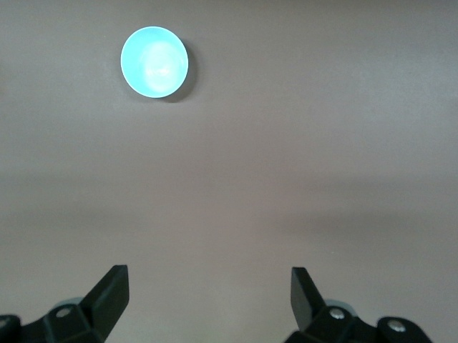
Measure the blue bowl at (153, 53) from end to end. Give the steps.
Physical size ≈ 12.2 cm
Opposite edges: (154, 26), (154, 97)
Size in the image = 97 - 26 = 71 px
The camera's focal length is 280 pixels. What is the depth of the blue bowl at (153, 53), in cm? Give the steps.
Depth = focal length · physical size / size in the image = 280 · 12.2 / 71 = 48.1 cm
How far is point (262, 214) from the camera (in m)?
0.569
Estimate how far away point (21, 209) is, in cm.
58.6
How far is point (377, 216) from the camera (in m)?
0.563
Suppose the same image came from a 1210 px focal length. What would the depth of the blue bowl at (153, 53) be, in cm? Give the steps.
Depth = focal length · physical size / size in the image = 1210 · 12.2 / 71 = 207.9 cm
